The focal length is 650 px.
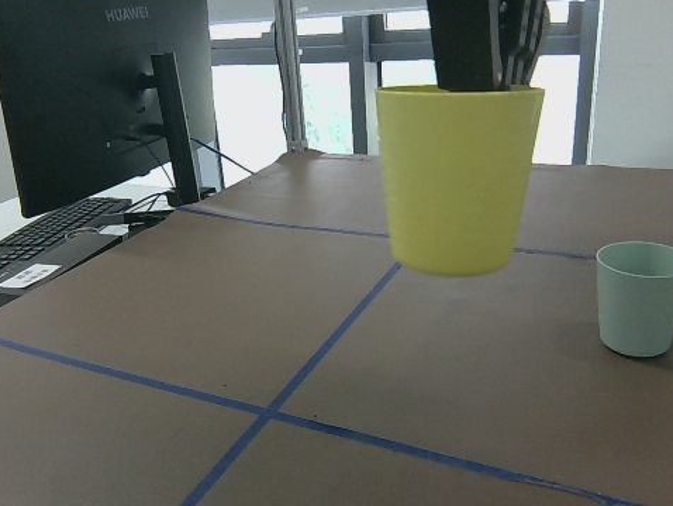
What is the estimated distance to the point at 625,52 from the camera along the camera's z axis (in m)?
2.068

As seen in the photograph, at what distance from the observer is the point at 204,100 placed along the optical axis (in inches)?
50.93

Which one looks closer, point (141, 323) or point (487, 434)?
point (487, 434)

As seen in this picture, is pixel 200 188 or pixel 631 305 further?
pixel 200 188

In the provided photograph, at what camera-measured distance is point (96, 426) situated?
1.744 ft

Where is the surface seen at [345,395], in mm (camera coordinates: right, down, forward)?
(8, 121, 555)

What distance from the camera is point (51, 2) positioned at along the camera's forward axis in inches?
36.32

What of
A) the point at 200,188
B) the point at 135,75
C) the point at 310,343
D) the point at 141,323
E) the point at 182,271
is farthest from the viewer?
the point at 200,188

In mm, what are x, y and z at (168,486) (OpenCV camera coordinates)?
(-121, 168, 462)

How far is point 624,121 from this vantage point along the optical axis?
7.016 feet

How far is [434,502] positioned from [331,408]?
0.420ft

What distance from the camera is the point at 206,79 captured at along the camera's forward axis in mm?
1292

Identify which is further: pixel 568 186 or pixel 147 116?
pixel 147 116

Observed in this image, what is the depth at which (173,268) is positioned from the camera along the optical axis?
32.45 inches

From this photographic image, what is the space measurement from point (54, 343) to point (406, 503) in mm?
412

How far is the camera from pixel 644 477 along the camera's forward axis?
0.450 meters

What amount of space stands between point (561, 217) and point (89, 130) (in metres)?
0.720

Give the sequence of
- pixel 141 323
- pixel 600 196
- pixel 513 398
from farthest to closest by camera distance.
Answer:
pixel 600 196 > pixel 141 323 > pixel 513 398

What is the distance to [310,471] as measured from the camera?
1.544 feet

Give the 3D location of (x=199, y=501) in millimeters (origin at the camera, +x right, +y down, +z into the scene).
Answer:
(-95, 172, 449)

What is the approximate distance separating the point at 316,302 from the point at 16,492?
1.154 ft

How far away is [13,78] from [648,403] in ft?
2.791

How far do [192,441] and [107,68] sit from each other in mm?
737
